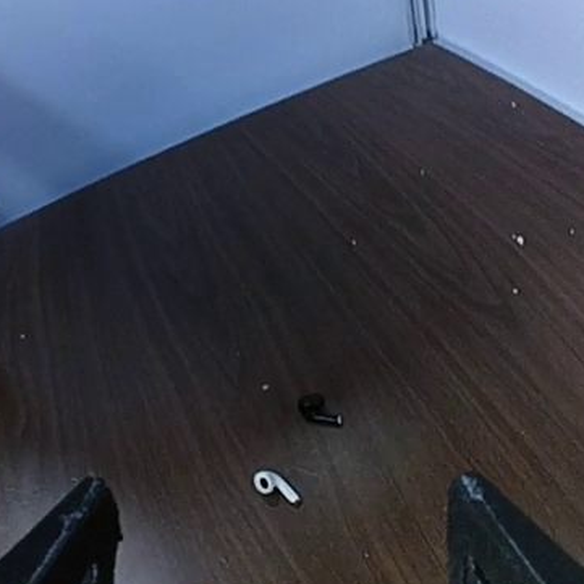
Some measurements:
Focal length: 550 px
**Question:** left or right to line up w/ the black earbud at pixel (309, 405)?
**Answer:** Right

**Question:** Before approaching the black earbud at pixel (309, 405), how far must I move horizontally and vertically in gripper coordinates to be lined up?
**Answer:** Right by 22 mm, then down by 170 mm

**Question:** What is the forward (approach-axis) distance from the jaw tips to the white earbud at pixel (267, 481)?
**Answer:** 163 mm

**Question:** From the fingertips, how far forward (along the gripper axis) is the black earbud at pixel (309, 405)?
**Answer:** 209 mm

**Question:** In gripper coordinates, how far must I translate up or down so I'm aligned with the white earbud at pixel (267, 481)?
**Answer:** Down by 196 mm

